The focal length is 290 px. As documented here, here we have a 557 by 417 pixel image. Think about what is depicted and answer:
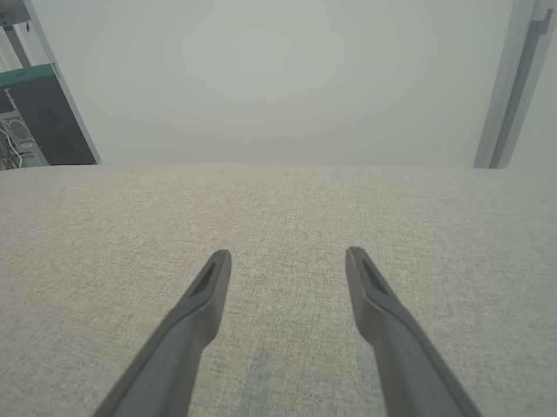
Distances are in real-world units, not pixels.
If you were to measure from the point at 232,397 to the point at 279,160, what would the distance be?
0.61 meters

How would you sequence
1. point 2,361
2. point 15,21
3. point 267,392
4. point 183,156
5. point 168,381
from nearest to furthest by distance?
1. point 168,381
2. point 267,392
3. point 2,361
4. point 183,156
5. point 15,21

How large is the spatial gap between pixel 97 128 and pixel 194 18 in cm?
43.2

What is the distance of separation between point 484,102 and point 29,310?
2.230ft

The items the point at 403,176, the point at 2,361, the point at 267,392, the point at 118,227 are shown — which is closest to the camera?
the point at 267,392

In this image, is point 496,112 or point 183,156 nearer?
point 496,112

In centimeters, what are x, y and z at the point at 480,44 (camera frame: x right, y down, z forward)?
(33.4, -27.4, 48.0)

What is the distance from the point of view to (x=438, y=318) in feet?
0.45

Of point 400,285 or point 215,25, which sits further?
point 215,25

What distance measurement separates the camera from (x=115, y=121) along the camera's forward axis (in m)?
0.78

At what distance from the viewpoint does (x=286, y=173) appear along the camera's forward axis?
32.8cm

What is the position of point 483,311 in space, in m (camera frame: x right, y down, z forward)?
(0.103, 0.052, 0.137)

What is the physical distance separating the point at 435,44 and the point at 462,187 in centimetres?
36.5

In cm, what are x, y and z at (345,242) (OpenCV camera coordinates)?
(4.6, 2.3, 19.4)

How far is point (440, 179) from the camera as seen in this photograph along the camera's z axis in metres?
0.28

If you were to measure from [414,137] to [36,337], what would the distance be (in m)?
0.63

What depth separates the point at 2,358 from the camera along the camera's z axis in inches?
5.58

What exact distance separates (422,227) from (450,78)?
0.45 metres

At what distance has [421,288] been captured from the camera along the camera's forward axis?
15.3cm

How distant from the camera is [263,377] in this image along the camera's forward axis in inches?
4.69

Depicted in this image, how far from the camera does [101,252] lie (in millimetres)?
213

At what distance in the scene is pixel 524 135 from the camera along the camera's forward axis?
1.723ft

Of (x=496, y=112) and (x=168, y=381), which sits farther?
(x=496, y=112)
